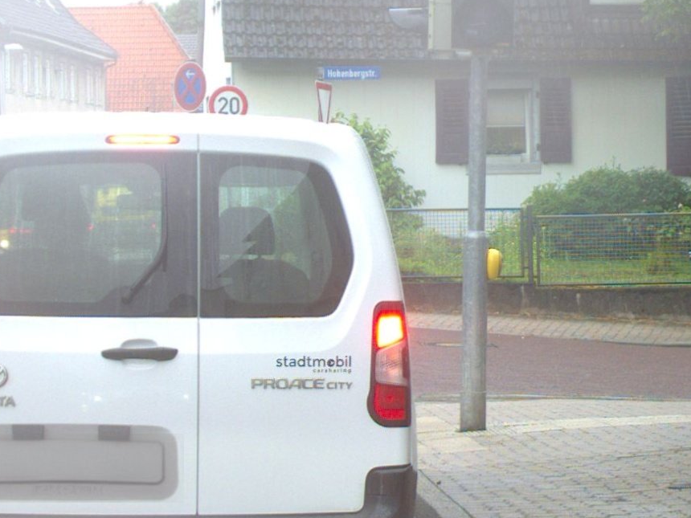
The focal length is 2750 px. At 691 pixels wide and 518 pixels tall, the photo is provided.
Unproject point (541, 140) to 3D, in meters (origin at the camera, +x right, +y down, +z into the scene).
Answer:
(2.99, -1.79, 41.94)

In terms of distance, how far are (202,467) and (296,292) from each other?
0.63 m

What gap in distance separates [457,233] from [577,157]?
6184mm

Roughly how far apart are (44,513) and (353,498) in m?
0.99

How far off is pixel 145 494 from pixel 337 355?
755 mm

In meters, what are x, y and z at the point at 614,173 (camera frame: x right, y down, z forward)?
(3.80, -1.20, 38.90)

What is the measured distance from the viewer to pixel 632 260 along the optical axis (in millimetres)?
37677

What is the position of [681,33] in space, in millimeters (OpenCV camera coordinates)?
(5082, -3384, 41570)

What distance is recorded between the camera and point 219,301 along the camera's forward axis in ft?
28.9

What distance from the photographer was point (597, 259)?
124ft

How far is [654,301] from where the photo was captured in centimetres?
3104

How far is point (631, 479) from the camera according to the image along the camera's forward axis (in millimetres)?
13780

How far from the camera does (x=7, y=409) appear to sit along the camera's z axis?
8771 mm

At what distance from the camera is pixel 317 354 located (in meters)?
8.84

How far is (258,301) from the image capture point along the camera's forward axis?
883cm

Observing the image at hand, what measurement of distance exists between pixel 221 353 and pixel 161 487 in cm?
47

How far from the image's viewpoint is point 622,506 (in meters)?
12.6

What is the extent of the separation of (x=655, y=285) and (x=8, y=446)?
898 inches
